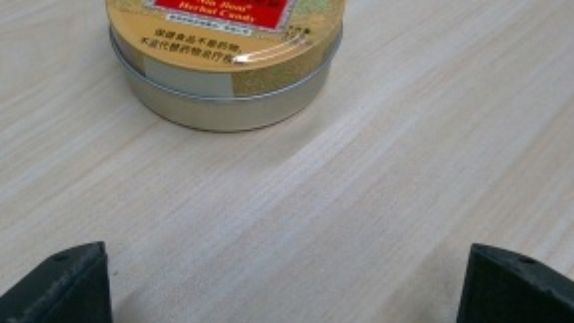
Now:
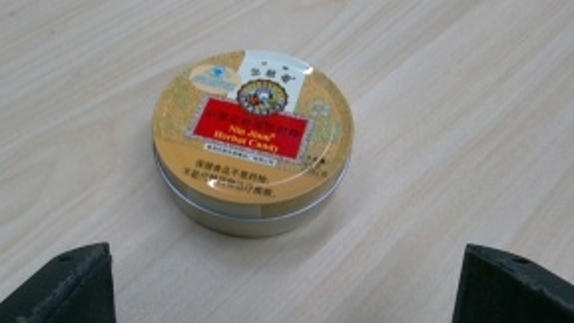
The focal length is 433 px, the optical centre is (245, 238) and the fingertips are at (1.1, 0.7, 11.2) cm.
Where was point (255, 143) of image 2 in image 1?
[227, 14]
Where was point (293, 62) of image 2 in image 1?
out of view
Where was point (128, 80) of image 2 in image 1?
out of view
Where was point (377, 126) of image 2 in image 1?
[374, 25]
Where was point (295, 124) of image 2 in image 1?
out of view
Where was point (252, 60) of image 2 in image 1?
out of view
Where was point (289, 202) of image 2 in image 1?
[266, 72]
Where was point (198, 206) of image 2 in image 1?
[157, 85]
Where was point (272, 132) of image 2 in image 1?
[247, 3]
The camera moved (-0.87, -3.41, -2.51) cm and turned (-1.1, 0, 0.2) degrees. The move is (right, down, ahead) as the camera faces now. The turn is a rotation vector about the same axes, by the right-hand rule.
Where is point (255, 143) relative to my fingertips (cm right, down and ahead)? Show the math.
Same point in image 1: (227, 14)
Lens distortion: small
Without the rotation = (227, 14) rotated by (1.1, 0, -0.2) degrees = (226, 3)
Parallax in y = 3 - 143 = -140 px
Pixels from centre = 3 - 238 = -235 px
Depth = (focal length * move down - pixels from centre * move ahead) / parallax = (433 * (-3.41) - (-235) * (-2.51)) / (-140) = (-1476.53 - 589.85) / (-140) = -2066.38 / (-140) = 14.8 cm
Right of the camera = (x - centre x) * depth / focal length = (255 - 245) * 14.8 / 433 = 0.3 cm
Down from the camera = (y - centre y) * depth / focal length = (143 - 238) * 14.8 / 433 = -3.2 cm
Offset = (right, down, depth) - fingertips = (0.3, -3.2, 14.8) - (1.1, 0.7, 11.2) = (-0.8, -3.9, 3.6) cm
Would the fingertips close on that exact spot? no
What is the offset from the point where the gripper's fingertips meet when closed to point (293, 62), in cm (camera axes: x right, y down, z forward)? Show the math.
Same point in image 1: out of view, so can't triangulate
Depth by eye ~ 16.3 cm
Right of the camera = (x - centre x) * depth / focal length = (293 - 245) * 16.3 / 433 = 1.8 cm
Down from the camera = (y - centre y) * depth / focal length = (62 - 238) * 16.3 / 433 = -6.6 cm
Offset = (right, down, depth) - fingertips = (1.8, -6.6, 16.3) - (1.1, 0.7, 11.2) = (0.7, -7.3, 5.1) cm
Would the fingertips close on that exact spot? no
